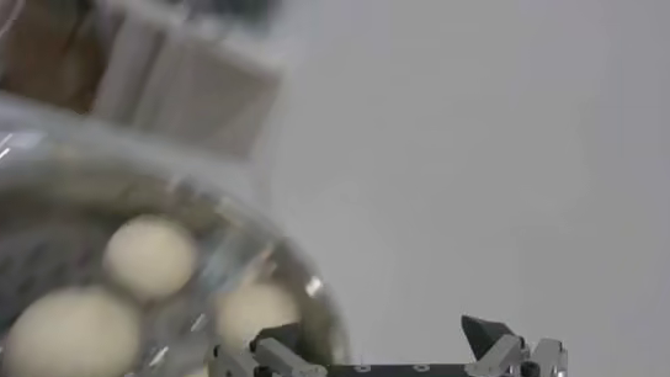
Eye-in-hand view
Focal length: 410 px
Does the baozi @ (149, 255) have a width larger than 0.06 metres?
Yes
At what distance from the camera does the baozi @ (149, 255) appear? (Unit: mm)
354
